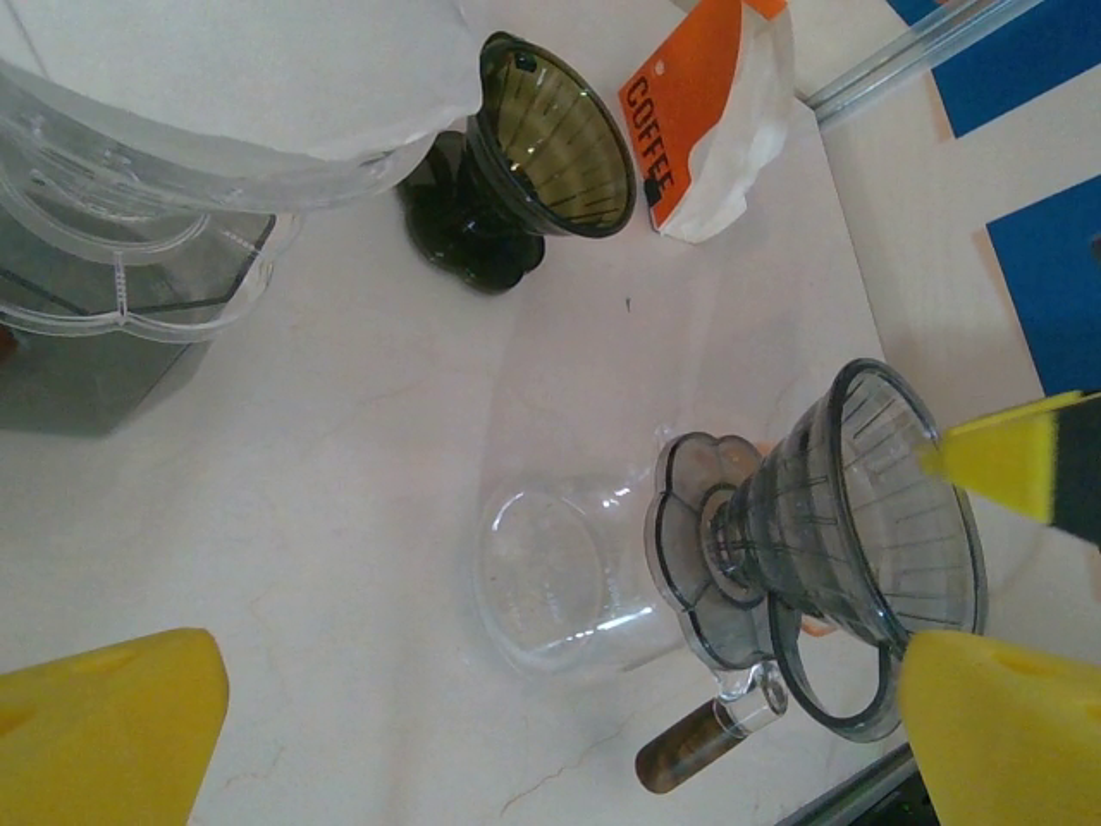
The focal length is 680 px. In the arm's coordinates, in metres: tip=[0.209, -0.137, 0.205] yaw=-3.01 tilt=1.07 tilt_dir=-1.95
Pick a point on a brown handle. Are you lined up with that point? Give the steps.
Brown handle: pixel (692, 751)
Going straight down, the gripper lands at: (178, 696)
Error right in the image: about 0.191 m
Error up in the image: about -0.021 m
Image right, in the arm's axes = (cos(yaw), sin(yaw)) = (cos(-3.01), sin(-3.01)) = (-0.991, -0.131)
Image up, in the arm's axes = (-sin(yaw), cos(yaw)) = (0.131, -0.991)
Move = error right * image right + error up * image up = 0.191 * (-0.991, -0.131) + (-0.021) * (0.131, -0.991) = (-0.192, -0.004) m
New position = tip + move = (0.209, -0.137) + (-0.192, -0.004) = (0.017, -0.141) m
Length of the move = sqrt((-0.192)^2 + (-0.004)^2) = 0.192 m
Lined up (within 0.02 m)? 0.192 >= 0.02, so no
